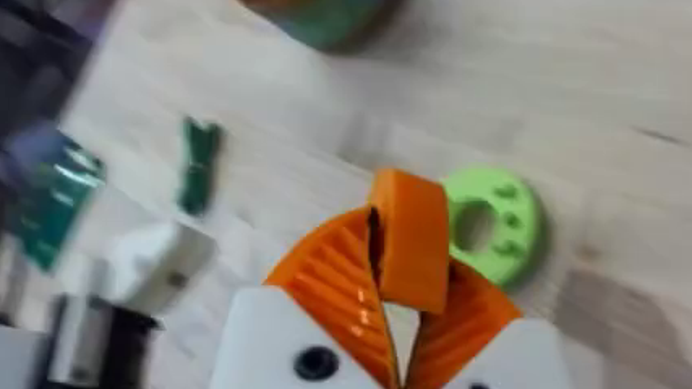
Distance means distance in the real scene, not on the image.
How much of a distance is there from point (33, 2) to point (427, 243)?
6.962ft

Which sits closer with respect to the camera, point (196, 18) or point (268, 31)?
point (268, 31)

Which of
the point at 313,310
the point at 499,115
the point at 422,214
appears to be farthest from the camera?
the point at 499,115

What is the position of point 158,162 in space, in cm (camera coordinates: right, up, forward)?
(-21.7, 3.6, 71.0)

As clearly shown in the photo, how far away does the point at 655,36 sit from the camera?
0.380 metres

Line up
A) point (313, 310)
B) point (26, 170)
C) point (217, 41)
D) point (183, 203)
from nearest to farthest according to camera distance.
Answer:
point (313, 310) < point (183, 203) < point (217, 41) < point (26, 170)

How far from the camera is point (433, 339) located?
0.158 metres

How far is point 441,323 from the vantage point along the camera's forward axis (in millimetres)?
162

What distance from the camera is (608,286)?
346mm

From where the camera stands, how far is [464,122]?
45.4cm

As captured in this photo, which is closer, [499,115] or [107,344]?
[107,344]

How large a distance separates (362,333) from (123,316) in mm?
247

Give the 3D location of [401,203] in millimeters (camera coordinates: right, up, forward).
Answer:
(17, -3, 185)

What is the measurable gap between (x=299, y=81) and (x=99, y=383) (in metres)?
0.347

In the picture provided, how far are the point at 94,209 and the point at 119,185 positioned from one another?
0.050 metres

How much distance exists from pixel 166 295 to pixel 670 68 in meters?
0.347

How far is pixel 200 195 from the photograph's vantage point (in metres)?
0.619

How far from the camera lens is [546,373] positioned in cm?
14.4

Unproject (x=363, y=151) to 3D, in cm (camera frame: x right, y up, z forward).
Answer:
(1.6, 3.7, 51.0)

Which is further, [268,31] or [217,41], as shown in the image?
[217,41]

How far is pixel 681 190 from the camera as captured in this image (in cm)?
33.9

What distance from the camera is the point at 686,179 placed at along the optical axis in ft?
1.111

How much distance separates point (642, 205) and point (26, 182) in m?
0.892
